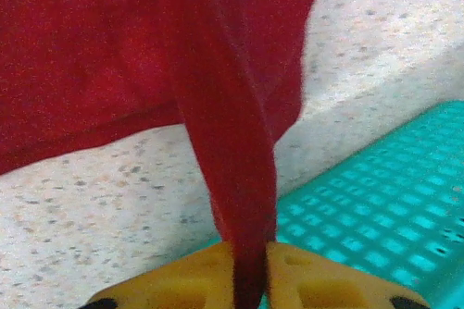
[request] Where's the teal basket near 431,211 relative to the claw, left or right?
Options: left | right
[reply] right
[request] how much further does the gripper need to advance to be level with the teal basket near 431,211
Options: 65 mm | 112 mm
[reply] 65 mm
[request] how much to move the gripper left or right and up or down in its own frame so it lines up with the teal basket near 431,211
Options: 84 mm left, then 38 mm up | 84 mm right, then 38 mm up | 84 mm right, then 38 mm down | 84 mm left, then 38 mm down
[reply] 84 mm right, then 38 mm down
